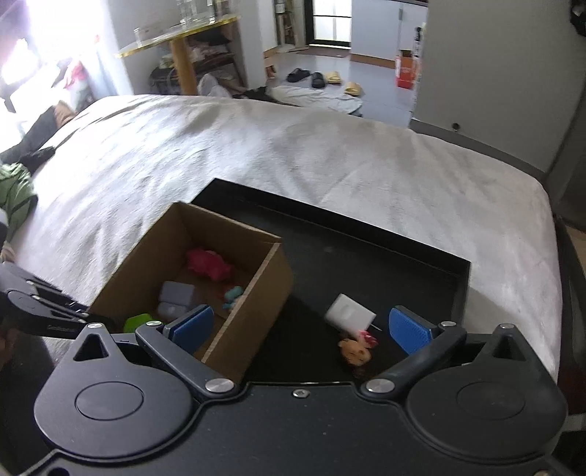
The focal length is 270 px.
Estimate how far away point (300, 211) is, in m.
0.41
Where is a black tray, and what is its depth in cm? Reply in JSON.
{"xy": [366, 256], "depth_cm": 37.1}
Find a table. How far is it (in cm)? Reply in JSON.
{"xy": [180, 33], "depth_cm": 68.9}
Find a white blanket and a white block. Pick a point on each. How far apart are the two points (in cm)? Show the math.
White blanket: pixel (293, 154), depth: about 54.6 cm
White block: pixel (349, 312), depth: about 30.4 cm
Difference across the image: about 27.2 cm
Depth difference = 54.6 - 30.4 = 24.2 cm
Total distance = sqrt(difference across the image^2 + depth difference^2) = sqrt(27.2^2 + 24.2^2) = 36.4 cm
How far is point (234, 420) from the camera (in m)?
0.04
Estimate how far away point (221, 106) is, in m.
0.74
